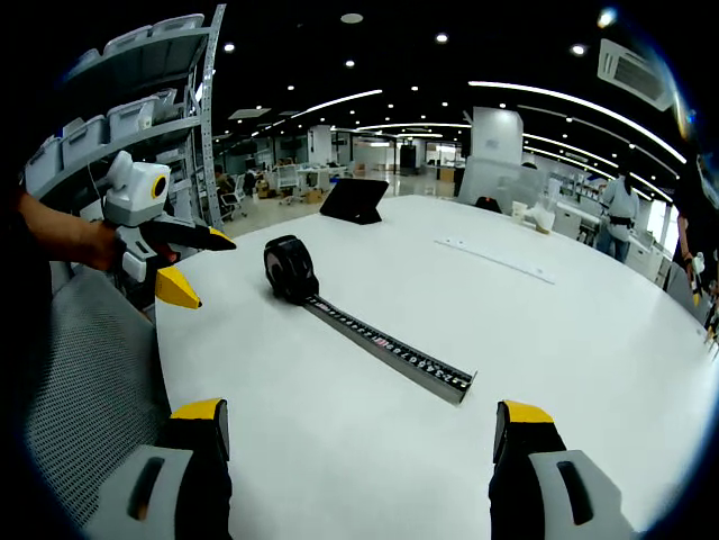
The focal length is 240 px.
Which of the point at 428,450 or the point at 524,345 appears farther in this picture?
the point at 524,345

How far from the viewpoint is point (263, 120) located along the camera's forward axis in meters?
4.37

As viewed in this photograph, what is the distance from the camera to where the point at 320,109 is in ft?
14.47

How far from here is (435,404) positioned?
7.50 inches

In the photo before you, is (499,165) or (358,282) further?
(499,165)

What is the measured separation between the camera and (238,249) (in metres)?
0.53

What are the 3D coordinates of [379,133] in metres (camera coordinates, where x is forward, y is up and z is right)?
(4.812, 3.634, 0.378)

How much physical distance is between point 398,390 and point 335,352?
81 mm

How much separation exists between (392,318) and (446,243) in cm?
31.8

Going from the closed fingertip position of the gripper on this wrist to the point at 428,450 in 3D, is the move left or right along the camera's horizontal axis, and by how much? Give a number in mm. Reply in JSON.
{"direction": "right", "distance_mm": 48}

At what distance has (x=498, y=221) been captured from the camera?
781 millimetres

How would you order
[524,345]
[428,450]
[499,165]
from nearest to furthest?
[428,450]
[524,345]
[499,165]

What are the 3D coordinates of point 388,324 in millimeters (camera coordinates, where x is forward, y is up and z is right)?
(289, -47, 31)

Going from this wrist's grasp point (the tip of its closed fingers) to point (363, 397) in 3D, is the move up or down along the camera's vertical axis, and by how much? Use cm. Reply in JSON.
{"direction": "down", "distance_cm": 4.0}

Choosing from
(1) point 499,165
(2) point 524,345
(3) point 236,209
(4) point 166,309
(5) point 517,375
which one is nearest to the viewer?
(5) point 517,375

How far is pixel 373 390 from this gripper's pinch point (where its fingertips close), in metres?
0.09

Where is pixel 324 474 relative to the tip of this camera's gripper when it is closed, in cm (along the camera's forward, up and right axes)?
(1.0, -7.8, -3.3)

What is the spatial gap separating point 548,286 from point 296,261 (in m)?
0.47

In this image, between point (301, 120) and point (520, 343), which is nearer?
point (520, 343)

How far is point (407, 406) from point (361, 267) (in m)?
0.27

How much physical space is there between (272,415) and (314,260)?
0.32 m

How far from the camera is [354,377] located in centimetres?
22.0

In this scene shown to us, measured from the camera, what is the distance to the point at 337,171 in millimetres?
4829

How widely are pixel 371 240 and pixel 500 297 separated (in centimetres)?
31.4

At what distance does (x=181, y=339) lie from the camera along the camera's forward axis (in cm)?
25.6

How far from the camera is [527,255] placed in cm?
50.2

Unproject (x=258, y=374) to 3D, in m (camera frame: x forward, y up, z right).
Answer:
(0.219, -0.091, -0.108)
